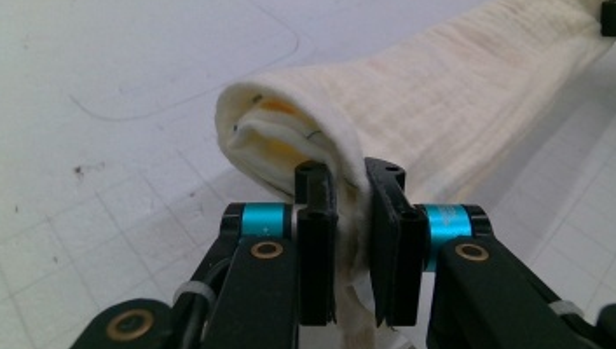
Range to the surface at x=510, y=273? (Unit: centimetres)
6.4 centimetres.
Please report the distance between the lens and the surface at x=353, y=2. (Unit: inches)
12.2 inches.
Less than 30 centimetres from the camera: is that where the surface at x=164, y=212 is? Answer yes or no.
Yes.
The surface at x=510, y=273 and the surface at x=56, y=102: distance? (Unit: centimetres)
22.0 centimetres.
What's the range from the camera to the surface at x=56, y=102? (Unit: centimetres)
19.7 centimetres.
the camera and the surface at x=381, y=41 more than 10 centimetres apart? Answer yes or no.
Yes.
